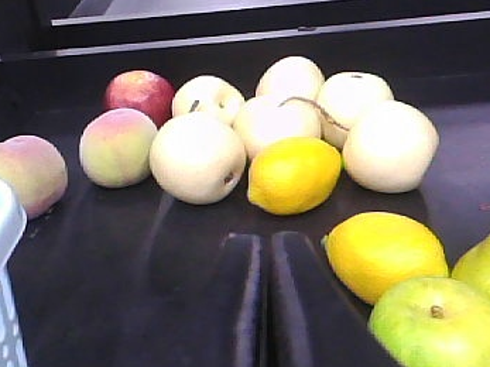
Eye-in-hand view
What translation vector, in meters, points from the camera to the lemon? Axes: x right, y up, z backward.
(0.028, -0.053, -0.587)

